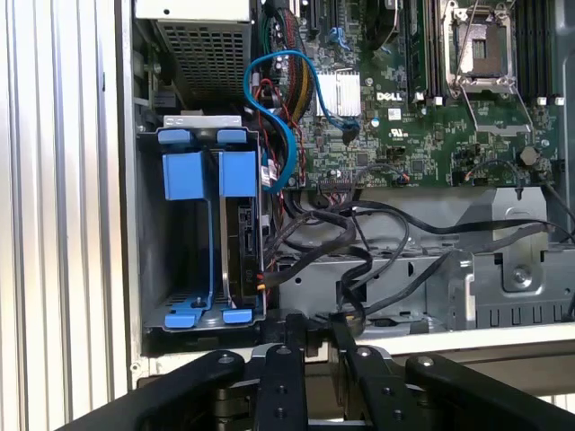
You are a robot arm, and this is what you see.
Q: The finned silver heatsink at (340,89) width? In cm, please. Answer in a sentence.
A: The estimated width of the finned silver heatsink at (340,89) is 3.7 centimeters.
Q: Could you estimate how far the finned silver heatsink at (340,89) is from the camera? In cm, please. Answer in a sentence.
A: Measured from the camera, the finned silver heatsink at (340,89) is 35.0 centimeters away.
